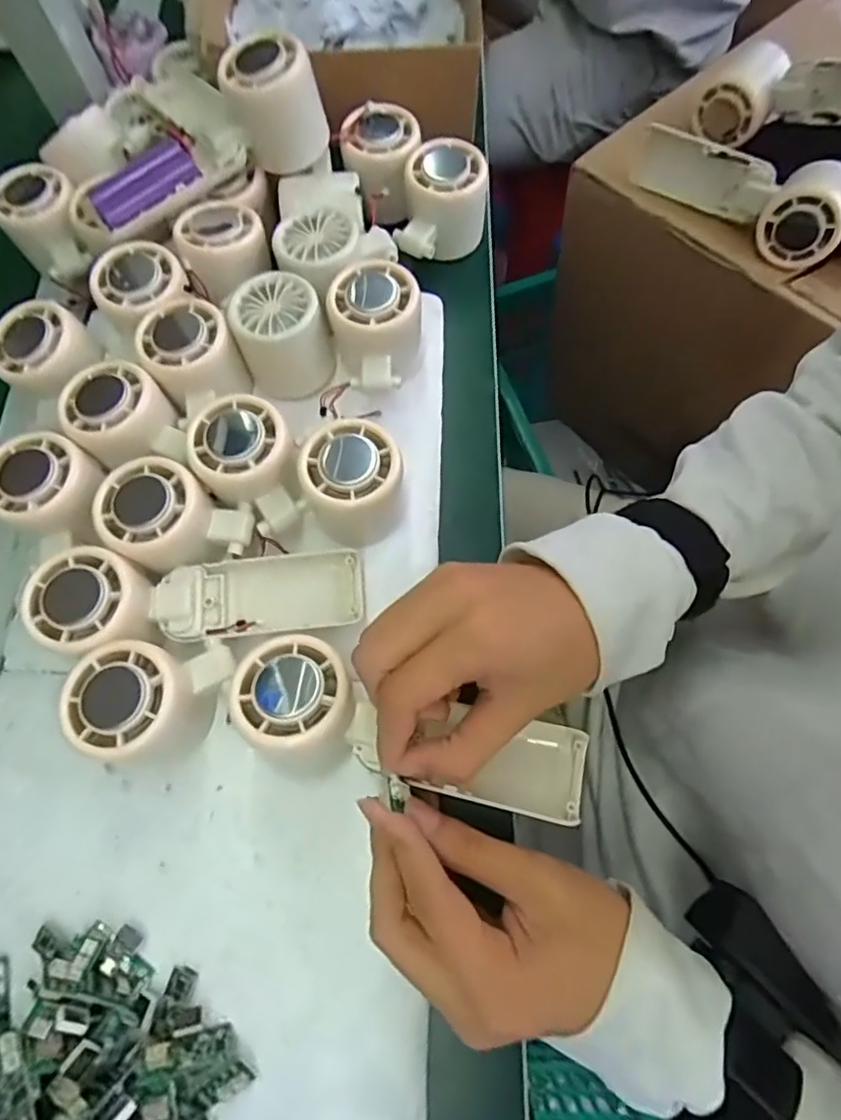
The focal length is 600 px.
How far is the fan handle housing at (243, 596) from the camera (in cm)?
32.5
